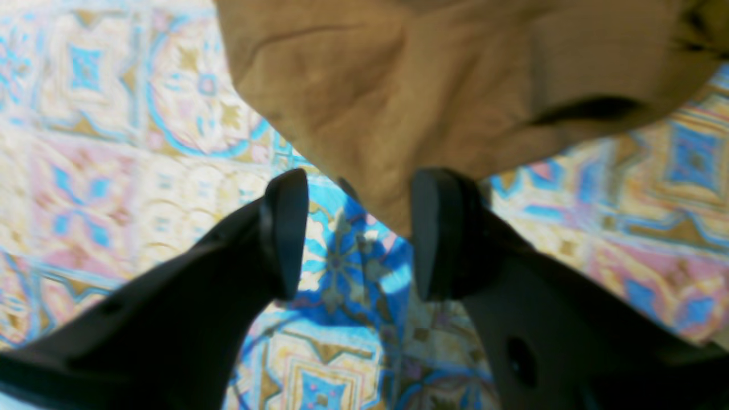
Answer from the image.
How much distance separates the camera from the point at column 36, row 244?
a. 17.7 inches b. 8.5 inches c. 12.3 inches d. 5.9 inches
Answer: b
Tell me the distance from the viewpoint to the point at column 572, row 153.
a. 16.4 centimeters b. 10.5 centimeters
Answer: a
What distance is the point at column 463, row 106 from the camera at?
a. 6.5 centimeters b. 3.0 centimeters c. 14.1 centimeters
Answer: c
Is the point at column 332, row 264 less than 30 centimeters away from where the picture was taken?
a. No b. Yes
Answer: b
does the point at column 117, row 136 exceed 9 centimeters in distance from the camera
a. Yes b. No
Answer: a
